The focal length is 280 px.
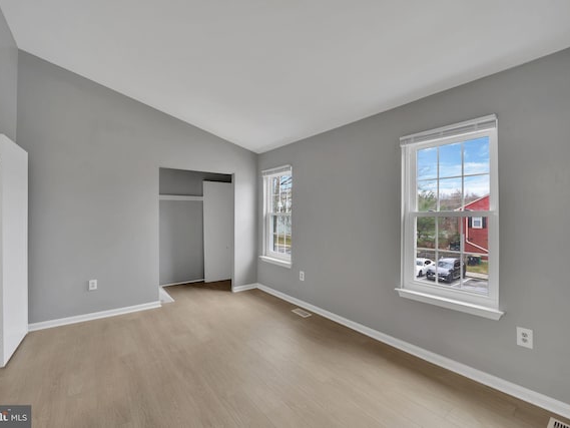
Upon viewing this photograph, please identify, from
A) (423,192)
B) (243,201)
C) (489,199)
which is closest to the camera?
(489,199)

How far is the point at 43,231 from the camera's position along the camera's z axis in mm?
3250

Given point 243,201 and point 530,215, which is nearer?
point 530,215

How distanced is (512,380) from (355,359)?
1.15 metres

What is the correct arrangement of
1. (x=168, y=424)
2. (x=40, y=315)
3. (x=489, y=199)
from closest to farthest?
(x=168, y=424) < (x=489, y=199) < (x=40, y=315)

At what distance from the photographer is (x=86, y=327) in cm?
328

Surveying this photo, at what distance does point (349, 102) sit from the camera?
9.54 feet

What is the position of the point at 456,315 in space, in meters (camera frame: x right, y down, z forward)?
(1.44, 0.85, 2.36)

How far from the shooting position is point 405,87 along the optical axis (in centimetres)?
251

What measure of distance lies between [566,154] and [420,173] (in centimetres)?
102

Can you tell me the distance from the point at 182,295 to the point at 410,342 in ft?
11.5

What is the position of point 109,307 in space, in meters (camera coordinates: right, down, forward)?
(-2.32, 1.23, 3.65)

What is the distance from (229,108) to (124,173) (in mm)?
1692

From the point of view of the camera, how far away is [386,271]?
9.51 ft

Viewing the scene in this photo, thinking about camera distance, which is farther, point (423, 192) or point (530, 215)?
point (423, 192)

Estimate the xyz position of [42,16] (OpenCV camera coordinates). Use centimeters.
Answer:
(-226, -183, 255)

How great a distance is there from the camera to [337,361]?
2538 mm

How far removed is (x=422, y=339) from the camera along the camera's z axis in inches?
102

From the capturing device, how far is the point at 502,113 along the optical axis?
2.12 meters

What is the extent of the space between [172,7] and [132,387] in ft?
9.66

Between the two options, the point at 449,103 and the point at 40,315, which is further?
the point at 40,315

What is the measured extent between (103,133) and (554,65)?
4.54 m

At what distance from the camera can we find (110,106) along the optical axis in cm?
366
